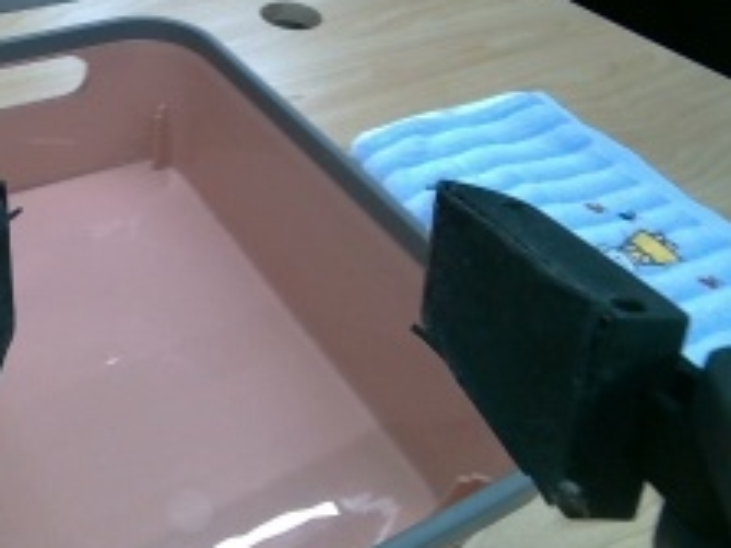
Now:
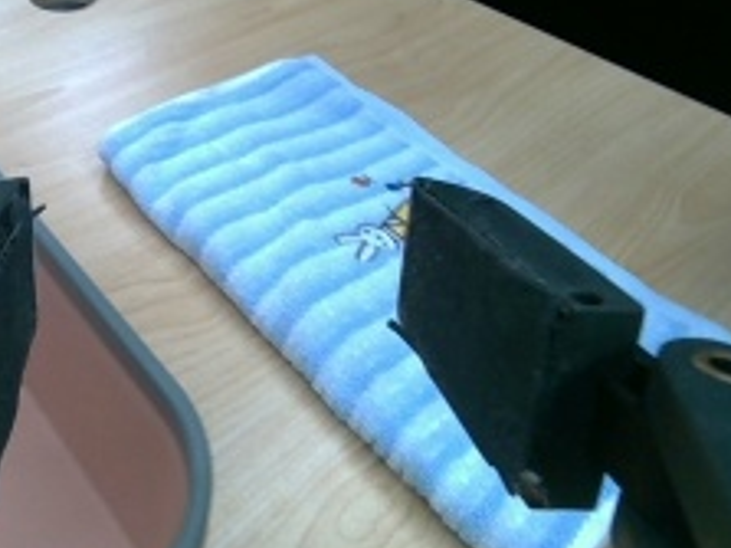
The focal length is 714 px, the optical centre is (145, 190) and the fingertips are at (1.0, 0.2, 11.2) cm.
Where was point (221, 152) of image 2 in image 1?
[461, 167]
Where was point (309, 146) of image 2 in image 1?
[543, 171]
